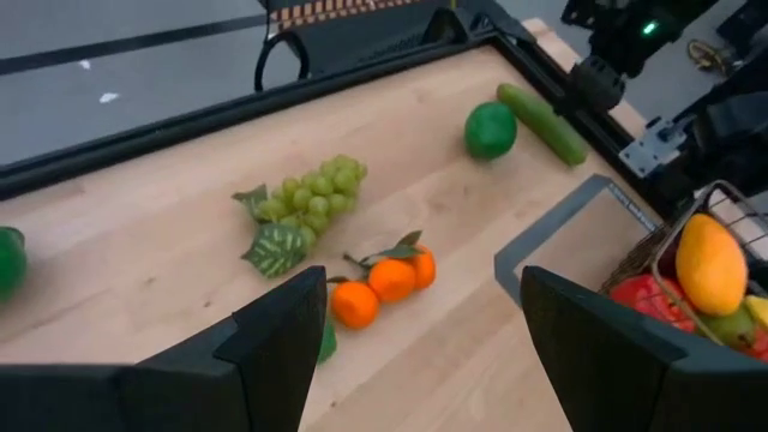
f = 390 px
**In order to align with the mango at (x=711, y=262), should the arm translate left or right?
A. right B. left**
A

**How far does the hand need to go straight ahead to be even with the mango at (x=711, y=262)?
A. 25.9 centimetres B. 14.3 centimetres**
A

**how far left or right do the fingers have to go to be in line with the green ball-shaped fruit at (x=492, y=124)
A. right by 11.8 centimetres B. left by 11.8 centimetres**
A

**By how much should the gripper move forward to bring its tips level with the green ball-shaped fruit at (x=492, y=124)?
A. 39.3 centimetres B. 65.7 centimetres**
A

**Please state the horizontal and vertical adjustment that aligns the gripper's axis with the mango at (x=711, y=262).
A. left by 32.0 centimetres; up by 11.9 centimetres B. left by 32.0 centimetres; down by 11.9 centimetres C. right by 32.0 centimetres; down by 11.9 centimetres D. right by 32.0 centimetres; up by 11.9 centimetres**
C

